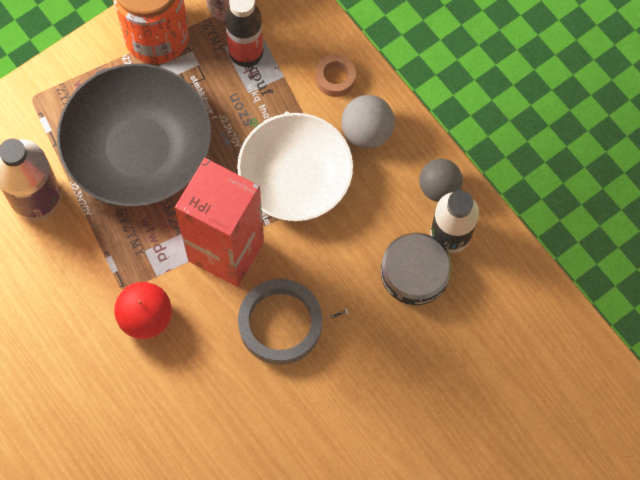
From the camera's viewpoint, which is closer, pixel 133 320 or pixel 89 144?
pixel 133 320

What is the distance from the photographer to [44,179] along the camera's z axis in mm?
1717

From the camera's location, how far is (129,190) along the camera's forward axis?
1810 mm

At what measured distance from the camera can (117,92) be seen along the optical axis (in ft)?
6.04

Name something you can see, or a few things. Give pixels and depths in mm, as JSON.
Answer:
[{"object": "can", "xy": [416, 268], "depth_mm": 1759}, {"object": "bowl", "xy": [297, 165], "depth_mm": 1831}]

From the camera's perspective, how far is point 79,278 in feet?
5.86

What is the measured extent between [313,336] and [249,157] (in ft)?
0.80

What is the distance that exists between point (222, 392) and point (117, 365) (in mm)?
131

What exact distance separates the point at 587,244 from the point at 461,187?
3.134 ft

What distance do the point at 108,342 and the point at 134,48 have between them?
1.231ft

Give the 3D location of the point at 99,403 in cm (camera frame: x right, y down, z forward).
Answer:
(-26.3, 19.5, 173.9)

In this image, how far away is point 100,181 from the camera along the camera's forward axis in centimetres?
180.9

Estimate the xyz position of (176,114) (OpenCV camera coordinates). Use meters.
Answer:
(-0.181, -0.159, 1.841)

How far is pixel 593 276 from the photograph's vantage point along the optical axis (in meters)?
2.67

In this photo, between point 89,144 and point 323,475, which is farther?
point 89,144

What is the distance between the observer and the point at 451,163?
1.79 metres

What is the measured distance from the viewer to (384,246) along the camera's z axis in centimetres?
180.4

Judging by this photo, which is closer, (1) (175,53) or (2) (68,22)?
(1) (175,53)
